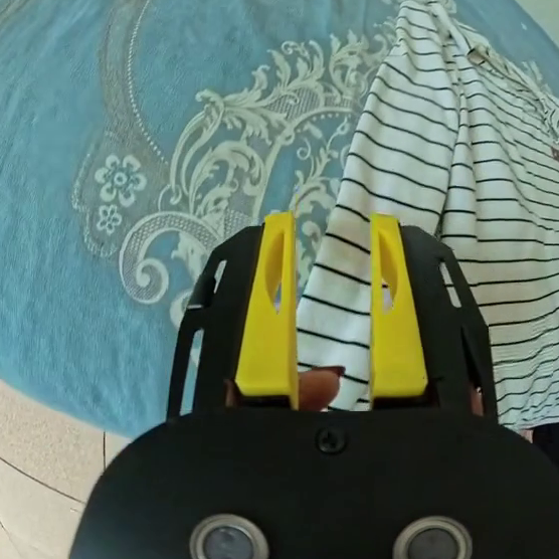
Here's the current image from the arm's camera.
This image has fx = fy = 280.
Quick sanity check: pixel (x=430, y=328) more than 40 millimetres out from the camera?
Yes
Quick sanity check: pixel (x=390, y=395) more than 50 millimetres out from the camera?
Yes
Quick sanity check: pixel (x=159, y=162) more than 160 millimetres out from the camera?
Yes
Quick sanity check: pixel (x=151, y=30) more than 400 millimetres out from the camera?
No
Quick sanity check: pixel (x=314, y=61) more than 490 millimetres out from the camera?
No
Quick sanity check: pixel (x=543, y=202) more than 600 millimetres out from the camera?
No
